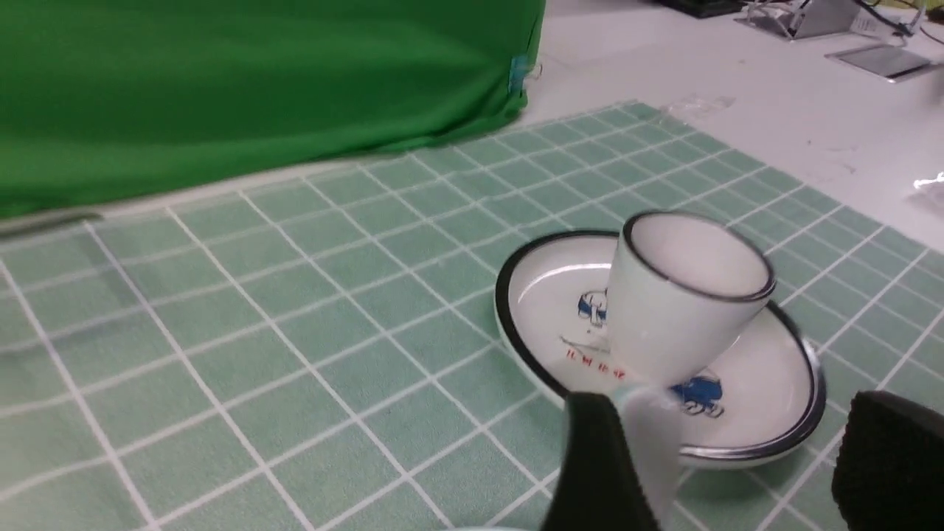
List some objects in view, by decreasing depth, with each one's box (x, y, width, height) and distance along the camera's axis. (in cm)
clear plastic bag: [660, 94, 75, 30], 77.1 cm
green cloth: [0, 0, 544, 218], 37.5 cm
white plate: [495, 231, 331, 237], 37.5 cm
white cup: [606, 211, 169, 175], 30.6 cm

